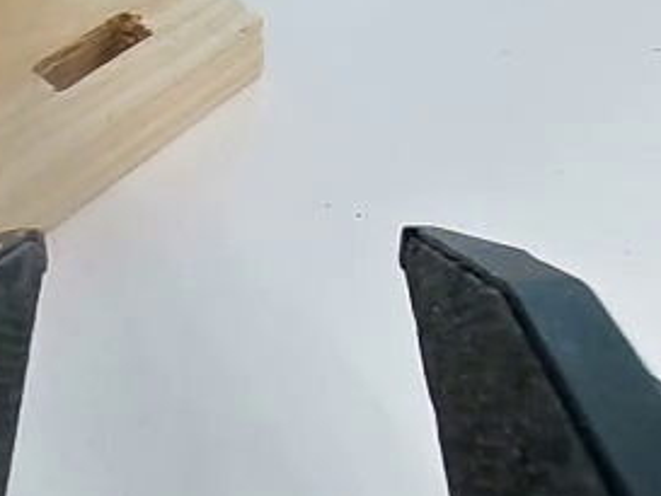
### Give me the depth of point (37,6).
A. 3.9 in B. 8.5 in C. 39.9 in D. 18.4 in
B. 8.5 in

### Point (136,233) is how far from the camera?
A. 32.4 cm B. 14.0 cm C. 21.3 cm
C. 21.3 cm

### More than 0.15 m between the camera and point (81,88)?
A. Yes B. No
A. Yes

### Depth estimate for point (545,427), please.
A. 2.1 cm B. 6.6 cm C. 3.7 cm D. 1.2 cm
B. 6.6 cm

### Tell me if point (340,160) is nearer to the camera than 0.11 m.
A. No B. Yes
A. No

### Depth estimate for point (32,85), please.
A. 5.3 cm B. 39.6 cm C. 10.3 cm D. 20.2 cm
D. 20.2 cm

